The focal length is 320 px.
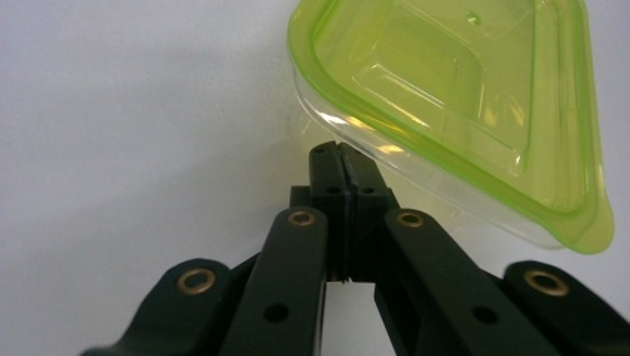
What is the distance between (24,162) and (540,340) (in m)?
0.133

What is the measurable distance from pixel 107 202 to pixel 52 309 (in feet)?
0.104

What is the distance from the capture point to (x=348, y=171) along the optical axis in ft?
0.308

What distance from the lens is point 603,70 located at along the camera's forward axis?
0.260 m

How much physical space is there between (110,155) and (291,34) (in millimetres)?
95

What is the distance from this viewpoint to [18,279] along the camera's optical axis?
85mm

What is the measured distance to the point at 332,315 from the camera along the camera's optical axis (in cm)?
11.1

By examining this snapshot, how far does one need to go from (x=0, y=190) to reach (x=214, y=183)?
59mm

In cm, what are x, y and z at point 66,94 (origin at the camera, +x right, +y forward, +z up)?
(-8.5, 10.9, 2.9)

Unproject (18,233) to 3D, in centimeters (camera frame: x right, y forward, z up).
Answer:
(-8.3, 8.9, -1.5)

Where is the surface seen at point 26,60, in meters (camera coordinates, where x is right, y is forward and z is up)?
(-0.098, 0.108, 0.040)

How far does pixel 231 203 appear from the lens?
0.113 meters

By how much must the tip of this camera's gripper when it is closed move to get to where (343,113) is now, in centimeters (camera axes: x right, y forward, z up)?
(0.8, 3.0, 2.3)

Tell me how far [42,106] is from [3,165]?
0.88 inches

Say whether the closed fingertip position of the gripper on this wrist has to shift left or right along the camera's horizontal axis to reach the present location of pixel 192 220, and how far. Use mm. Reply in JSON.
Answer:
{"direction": "left", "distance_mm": 45}

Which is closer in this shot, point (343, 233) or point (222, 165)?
point (343, 233)

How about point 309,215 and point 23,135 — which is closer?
point 309,215

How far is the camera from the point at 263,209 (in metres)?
0.116

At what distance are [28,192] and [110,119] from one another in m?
0.032

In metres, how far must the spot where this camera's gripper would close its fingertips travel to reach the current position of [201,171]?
0.045

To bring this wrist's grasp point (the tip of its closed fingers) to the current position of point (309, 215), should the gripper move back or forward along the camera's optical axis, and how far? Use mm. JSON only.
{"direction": "back", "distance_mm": 30}

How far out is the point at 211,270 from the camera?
6.1 cm

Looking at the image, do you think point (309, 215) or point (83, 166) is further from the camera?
point (83, 166)

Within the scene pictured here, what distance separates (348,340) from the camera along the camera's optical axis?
0.108m

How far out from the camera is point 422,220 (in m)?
0.076
